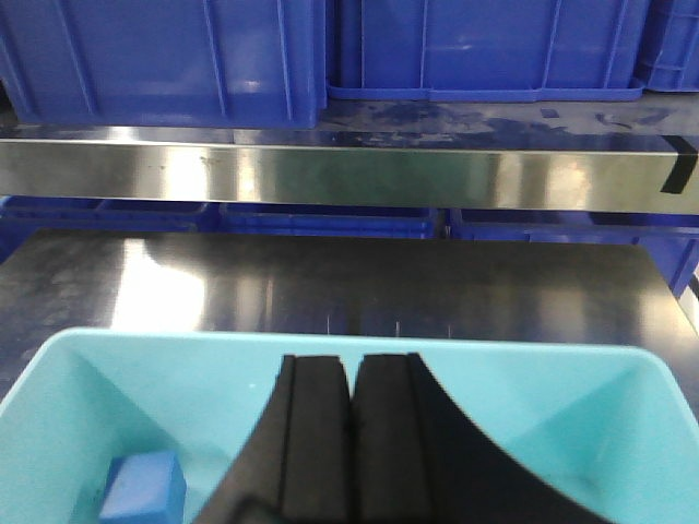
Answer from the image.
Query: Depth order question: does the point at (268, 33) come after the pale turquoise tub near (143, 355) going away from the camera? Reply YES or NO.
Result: YES
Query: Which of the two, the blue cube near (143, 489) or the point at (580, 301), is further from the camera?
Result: The point at (580, 301), I'd say.
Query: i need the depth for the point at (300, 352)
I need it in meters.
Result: It's roughly 0.294 m from the lens.
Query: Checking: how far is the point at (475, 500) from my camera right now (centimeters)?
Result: It's 6.7 cm away.
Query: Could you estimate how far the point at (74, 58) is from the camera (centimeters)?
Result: I'd say 50.7 cm.
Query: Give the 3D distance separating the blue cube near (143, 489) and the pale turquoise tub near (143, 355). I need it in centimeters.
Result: Roughly 7.0 cm in a straight line.
